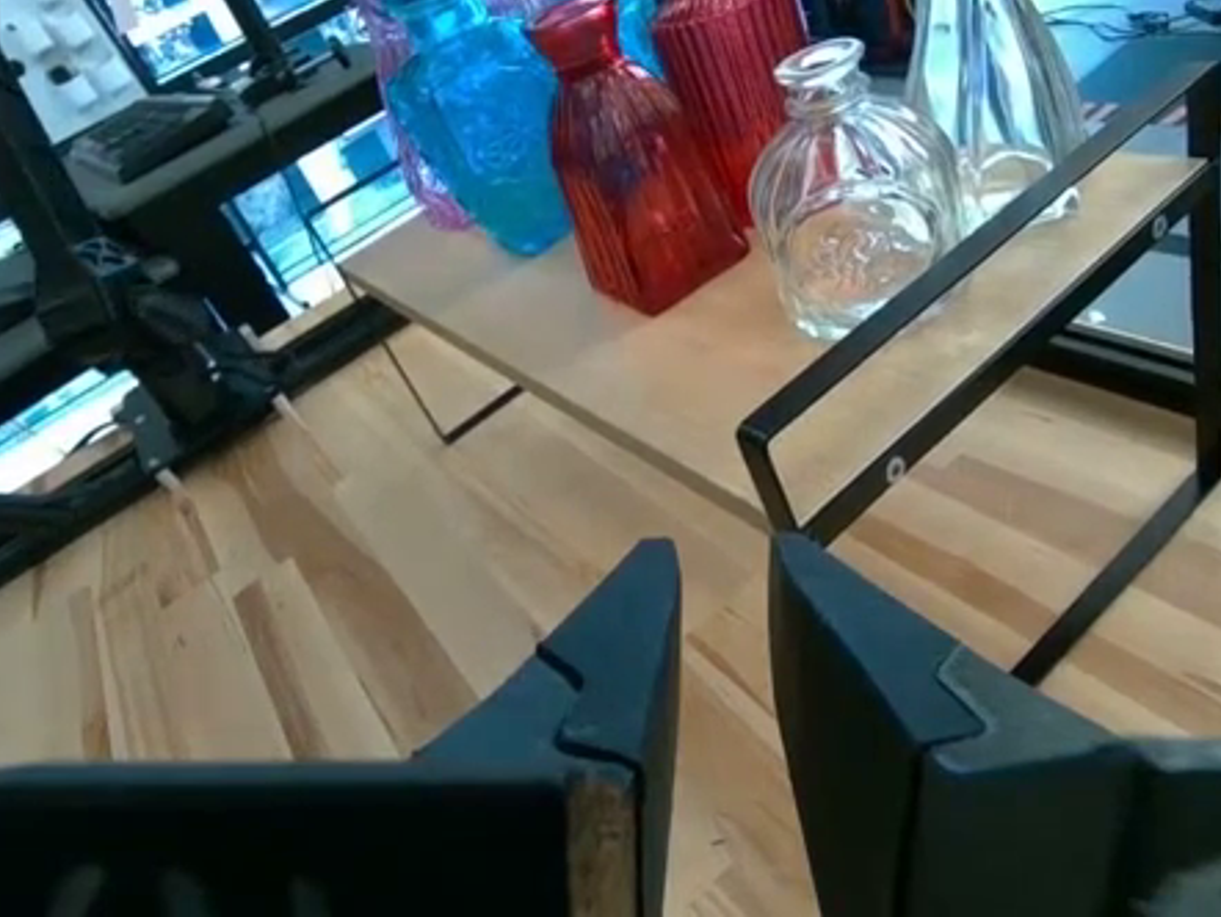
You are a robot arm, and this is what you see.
1. How much does the red vase at pixel (x=658, y=227) measure along its longest side?
[a] 179 mm
[b] 113 mm
[c] 456 mm
[d] 286 mm
b
2. Verify: width of the red vase at pixel (x=658, y=227) > 100 mm?
[a] Yes
[b] No
b
